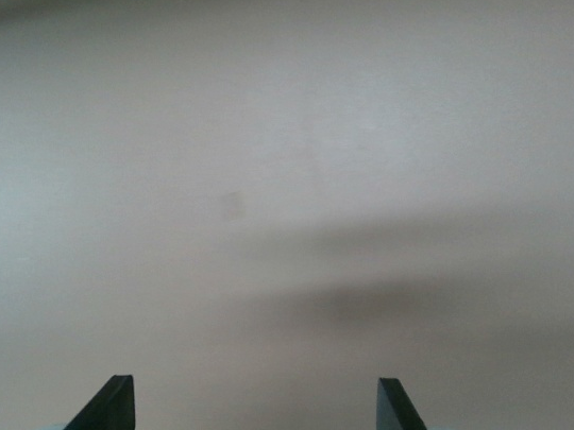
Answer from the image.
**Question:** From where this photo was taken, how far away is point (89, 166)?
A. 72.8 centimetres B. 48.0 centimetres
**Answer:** B

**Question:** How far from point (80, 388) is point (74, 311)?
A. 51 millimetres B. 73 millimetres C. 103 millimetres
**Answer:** C

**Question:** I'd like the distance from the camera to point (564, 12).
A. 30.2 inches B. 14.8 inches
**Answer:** B

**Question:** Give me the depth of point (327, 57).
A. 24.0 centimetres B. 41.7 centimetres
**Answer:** B

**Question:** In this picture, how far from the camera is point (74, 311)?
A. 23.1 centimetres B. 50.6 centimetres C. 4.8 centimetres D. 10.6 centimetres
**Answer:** B

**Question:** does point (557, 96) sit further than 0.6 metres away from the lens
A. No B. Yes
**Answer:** A

